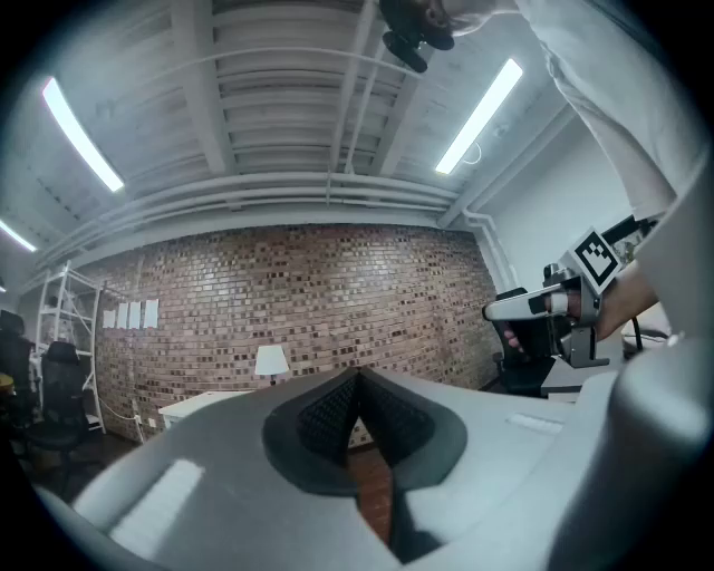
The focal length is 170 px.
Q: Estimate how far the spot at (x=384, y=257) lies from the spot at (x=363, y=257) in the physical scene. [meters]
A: 0.261
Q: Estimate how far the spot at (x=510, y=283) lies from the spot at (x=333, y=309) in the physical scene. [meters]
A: 2.460
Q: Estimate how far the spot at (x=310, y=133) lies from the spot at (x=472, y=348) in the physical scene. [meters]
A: 3.112
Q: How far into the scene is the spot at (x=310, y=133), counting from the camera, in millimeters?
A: 1359
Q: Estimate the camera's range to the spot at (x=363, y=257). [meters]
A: 1.859
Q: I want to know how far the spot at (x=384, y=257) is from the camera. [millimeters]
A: 1928
